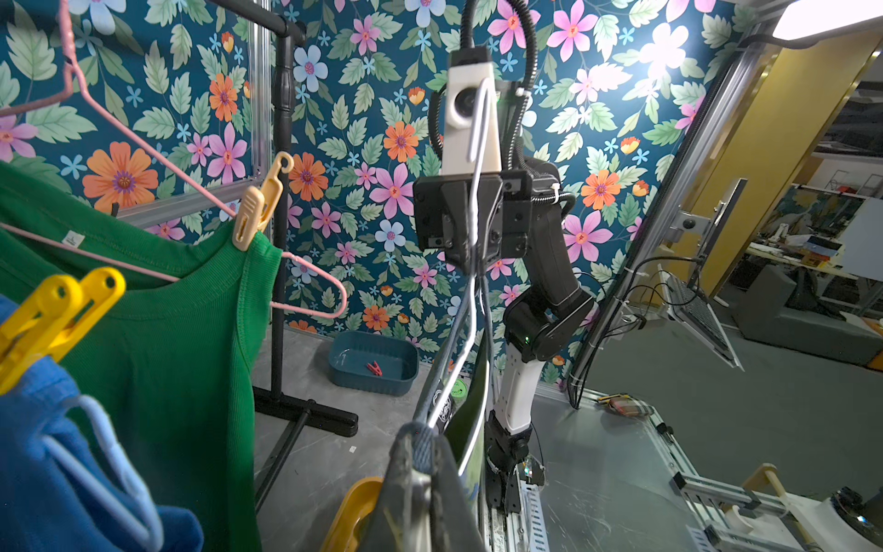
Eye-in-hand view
Quick check: width of the teal bin at (357, 347)?
A) 17 cm
B) 35 cm
A
Which is nearer to the camera, would you say: the tan clothespin at (259, 202) or the teal bin at (357, 347)?
A) the tan clothespin
B) the teal bin
A
How long would the teal bin at (357, 347) be if I held it up to a ruler?
A) 15 cm
B) 26 cm
B
